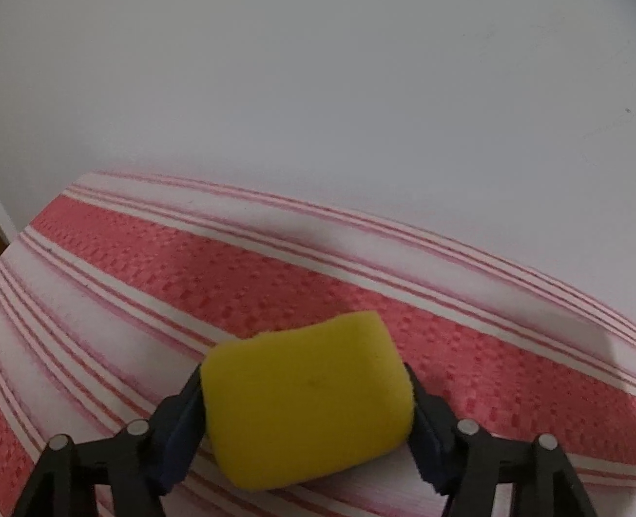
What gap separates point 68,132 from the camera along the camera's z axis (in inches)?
11.19

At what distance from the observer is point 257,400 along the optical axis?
0.084 metres

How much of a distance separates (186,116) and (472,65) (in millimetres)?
226

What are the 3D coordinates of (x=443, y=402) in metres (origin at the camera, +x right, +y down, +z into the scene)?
(0.043, 0.047, 0.087)

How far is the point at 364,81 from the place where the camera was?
6.51 inches

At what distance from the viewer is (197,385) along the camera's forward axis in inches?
3.58

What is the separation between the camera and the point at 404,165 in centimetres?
19.8

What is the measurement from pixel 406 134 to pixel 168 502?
24.2 cm

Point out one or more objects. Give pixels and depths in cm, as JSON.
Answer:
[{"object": "yellow sponge", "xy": [309, 399], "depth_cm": 8.4}]

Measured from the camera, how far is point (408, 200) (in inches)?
8.53

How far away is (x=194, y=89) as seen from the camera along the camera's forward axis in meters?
0.206

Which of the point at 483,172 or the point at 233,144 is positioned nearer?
the point at 483,172

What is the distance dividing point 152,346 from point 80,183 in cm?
26.0

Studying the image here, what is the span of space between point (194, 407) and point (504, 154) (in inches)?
8.52

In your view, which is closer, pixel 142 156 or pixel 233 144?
pixel 233 144

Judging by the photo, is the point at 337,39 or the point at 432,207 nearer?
the point at 337,39

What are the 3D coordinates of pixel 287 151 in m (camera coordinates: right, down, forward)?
(-0.023, -0.083, 0.222)

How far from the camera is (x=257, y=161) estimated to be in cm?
23.8
